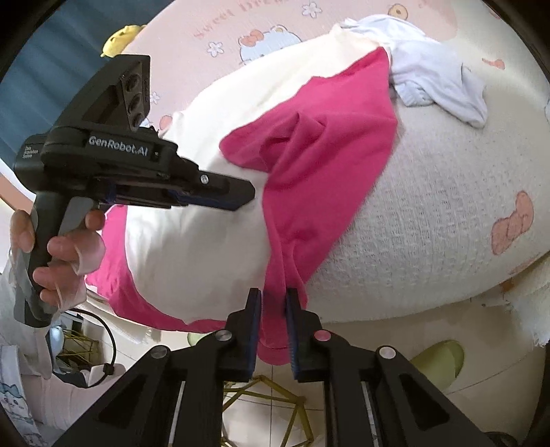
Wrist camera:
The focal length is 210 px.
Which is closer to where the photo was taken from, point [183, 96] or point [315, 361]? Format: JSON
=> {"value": "point [315, 361]"}
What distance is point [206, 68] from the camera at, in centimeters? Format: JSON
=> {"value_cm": 48.8}
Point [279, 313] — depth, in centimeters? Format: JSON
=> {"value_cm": 11.6}
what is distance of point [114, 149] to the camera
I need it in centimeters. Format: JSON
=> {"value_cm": 7.4}
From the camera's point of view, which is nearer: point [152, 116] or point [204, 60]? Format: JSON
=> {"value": "point [204, 60]"}
